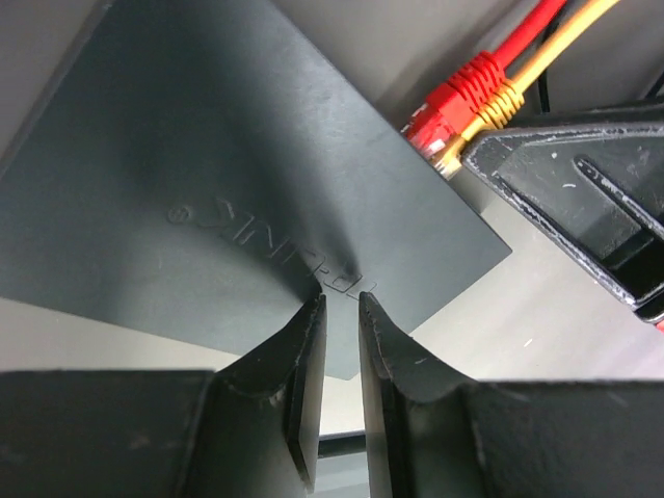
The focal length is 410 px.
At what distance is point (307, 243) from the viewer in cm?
12.2

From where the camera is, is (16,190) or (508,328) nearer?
(16,190)

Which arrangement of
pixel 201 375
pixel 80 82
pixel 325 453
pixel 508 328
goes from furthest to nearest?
pixel 325 453
pixel 508 328
pixel 80 82
pixel 201 375

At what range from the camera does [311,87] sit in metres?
0.090

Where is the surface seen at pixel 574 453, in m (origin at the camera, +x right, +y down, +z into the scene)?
(0.018, 0.015, 0.030)

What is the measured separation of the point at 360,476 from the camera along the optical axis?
1.309 feet

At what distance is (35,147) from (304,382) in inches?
2.78

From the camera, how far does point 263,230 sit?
4.45 inches

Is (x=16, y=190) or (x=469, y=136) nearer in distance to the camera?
(x=16, y=190)

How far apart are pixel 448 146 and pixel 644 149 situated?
0.059 m

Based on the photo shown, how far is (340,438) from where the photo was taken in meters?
0.330

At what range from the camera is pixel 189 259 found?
0.111m

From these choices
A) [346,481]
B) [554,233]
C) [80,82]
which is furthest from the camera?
[346,481]

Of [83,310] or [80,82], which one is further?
[83,310]

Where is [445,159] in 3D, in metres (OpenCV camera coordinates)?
(0.037, -0.030, 0.133)

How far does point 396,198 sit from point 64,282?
3.64 inches

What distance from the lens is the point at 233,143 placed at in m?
0.093

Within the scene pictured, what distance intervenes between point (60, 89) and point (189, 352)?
134mm

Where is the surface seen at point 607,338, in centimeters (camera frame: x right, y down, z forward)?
(25.7, 8.3, 37.1)

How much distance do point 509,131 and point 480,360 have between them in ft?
0.731

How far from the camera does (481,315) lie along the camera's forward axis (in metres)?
0.255

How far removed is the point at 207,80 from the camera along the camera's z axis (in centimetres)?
8.2
